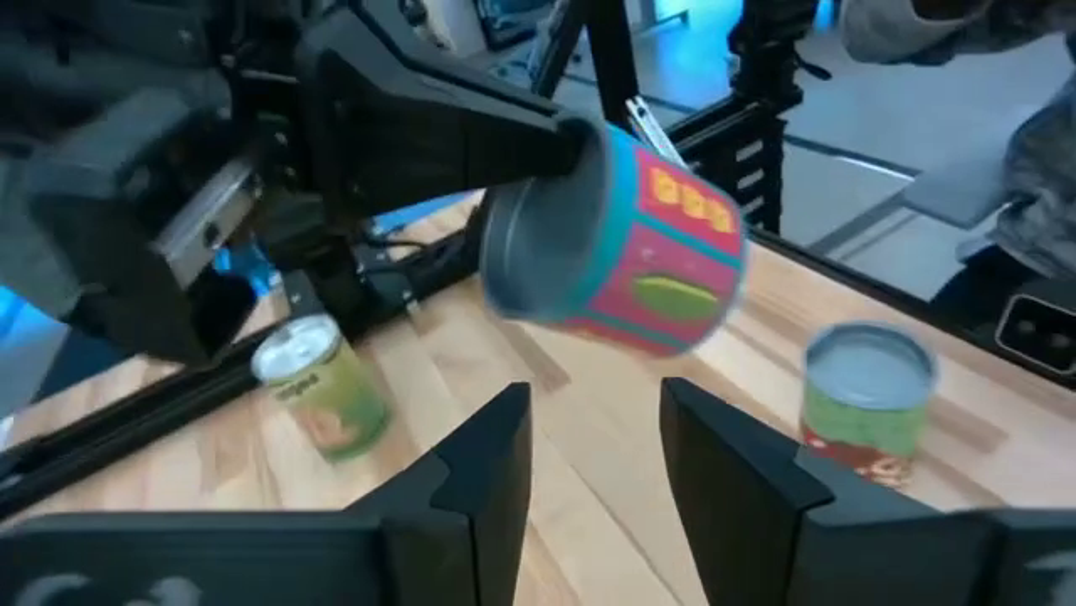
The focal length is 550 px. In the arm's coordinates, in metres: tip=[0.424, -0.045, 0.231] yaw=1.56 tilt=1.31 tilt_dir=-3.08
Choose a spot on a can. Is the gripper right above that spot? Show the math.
Can: at (308, 364)
Going straight down, the gripper lands: below the image
Offset right in the image ≈ -0.220 m
Offset up in the image ≈ 0.217 m
Image right, in the arm's axes = (cos(yaw), sin(yaw)) = (cos(1.56), sin(1.56)) = (0.011, 1.000)
Image up, in the arm's axes = (-sin(yaw), cos(yaw)) = (-1.000, 0.011)
Move = offset right * image right + offset up * image up = -0.220 * (0.011, 1.000) + 0.217 * (-1.000, 0.011) = (-0.219, -0.218) m
Target = tip + move = (0.424, -0.045) + (-0.219, -0.218) = (0.205, -0.263) m
Distance to move = sqrt((-0.219)^2 + (-0.218)^2) = 0.309 m
Lined up (within 0.02 m)? 0.309 >= 0.02, so no
